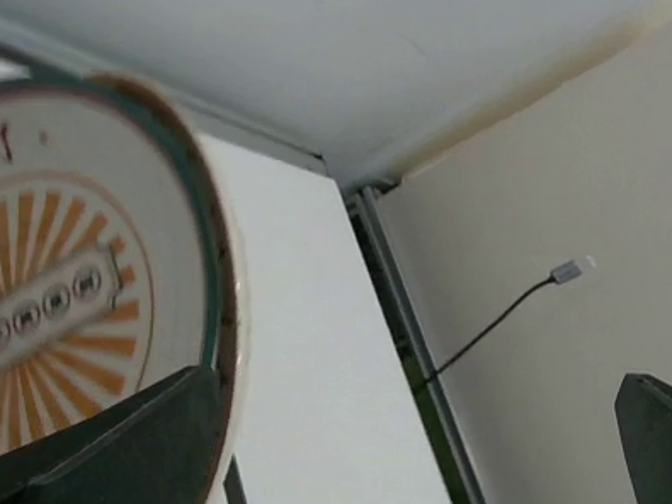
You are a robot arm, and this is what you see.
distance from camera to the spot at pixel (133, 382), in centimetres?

22.0 centimetres

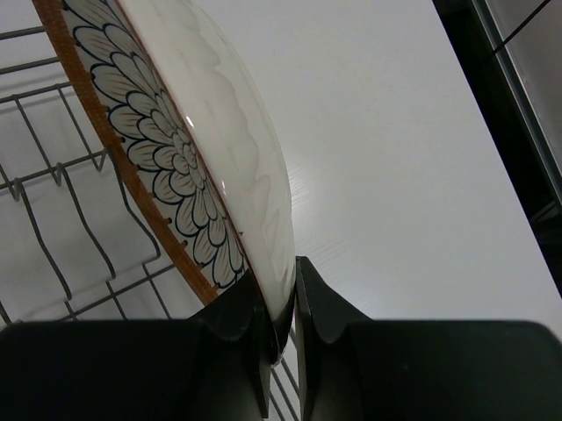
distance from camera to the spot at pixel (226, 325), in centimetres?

7.6 centimetres

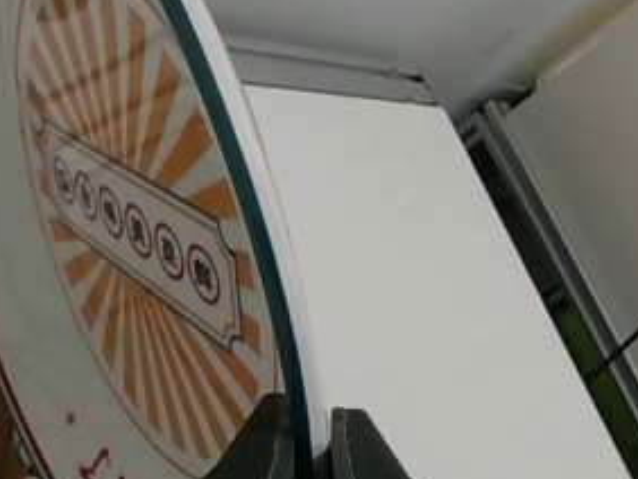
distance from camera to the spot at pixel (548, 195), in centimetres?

93.2 centimetres

